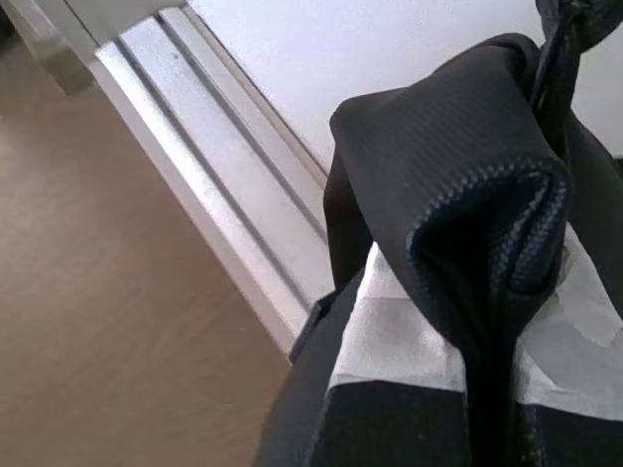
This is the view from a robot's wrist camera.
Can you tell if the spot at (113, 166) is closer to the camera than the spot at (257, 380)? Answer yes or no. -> no
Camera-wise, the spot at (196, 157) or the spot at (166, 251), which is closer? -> the spot at (196, 157)
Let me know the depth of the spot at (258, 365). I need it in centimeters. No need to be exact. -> 55 cm
